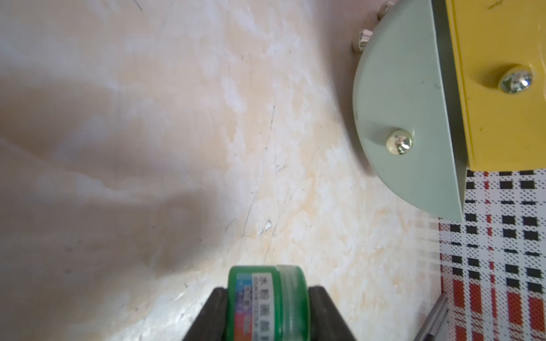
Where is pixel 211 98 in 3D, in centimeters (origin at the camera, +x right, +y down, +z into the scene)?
(-4.0, -4.4, 14.3)

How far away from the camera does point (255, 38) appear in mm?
173

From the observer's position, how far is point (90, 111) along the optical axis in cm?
9.9

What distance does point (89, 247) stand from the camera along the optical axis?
0.095 metres

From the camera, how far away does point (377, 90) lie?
20.8 cm

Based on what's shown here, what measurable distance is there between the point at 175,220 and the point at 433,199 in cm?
25.3

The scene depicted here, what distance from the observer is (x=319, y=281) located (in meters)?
0.215

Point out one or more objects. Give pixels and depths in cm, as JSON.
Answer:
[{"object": "green paint can", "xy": [268, 311], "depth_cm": 7.7}]

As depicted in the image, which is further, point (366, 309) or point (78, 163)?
point (366, 309)

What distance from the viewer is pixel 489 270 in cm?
57.1

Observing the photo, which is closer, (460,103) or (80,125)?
(80,125)

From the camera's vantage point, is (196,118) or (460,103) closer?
(196,118)

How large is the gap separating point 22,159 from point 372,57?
23.1 centimetres

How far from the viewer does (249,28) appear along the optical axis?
0.555 ft

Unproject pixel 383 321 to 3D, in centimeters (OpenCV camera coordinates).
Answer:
(15.8, 20.3, 31.8)

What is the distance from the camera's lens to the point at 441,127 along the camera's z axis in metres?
0.196

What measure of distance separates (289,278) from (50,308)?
96 mm
